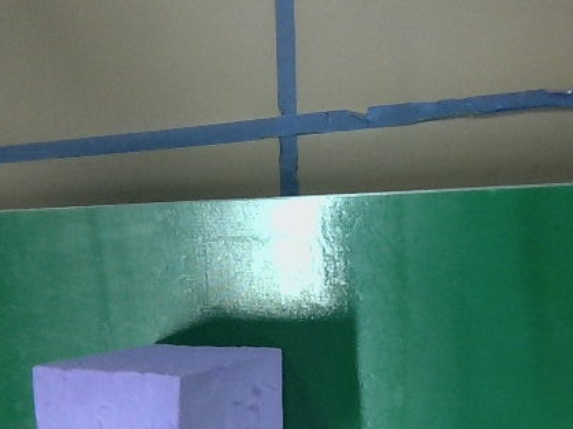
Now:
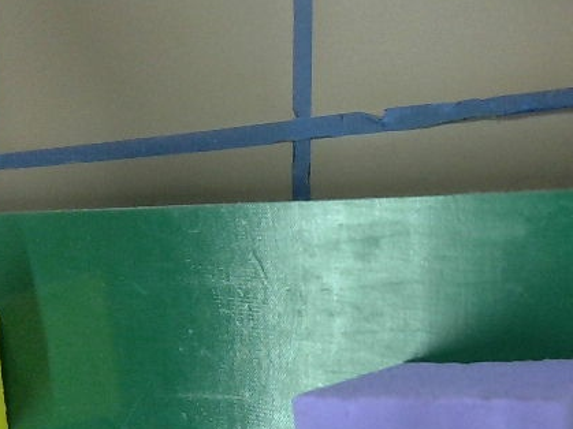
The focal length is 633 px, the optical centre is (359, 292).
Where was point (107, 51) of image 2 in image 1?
[81, 48]
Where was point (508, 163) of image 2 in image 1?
[484, 157]
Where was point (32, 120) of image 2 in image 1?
[0, 117]
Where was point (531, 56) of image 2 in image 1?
[503, 61]
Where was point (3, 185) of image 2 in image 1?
out of view
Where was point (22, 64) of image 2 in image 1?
out of view
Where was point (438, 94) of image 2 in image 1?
[418, 94]
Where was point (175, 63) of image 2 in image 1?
[155, 61]
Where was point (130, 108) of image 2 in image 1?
[108, 105]
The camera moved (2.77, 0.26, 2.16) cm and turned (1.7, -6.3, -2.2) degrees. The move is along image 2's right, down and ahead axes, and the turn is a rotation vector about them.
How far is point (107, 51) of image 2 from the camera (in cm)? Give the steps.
Match in image 1: (81, 48)
Lens distortion: small
Corrected for the turn = (81, 48) rotated by (-1.7, 6.3, 2.2) degrees = (172, 70)
Parallax in x = 172 - 107 = 65 px
Pixels from centre = 172 - 359 = -187 px
Depth = (focal length × move right - pixels from centre × move ahead) / parallax = (633 × 2.77 - (-187) × 2.16) / 65 = (1753.41 - (-403.92)) / 65 = 2157.33 / 65 = 33.2 cm
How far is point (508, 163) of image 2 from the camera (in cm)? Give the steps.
Match in image 1: (484, 157)
Lens distortion: small
Corrected for the turn = (484, 157) rotated by (-1.7, 6.3, 2.2) degrees = (562, 179)
Parallax in x = 562 - 508 = 54 px
Pixels from centre = 562 - 359 = 203 px
Depth = (focal length × move right - pixels from centre × move ahead) / parallax = (633 × 2.77 - 203 × 2.16) / 54 = (1753.41 - 438.48) / 54 = 1314.93 / 54 = 24.4 cm
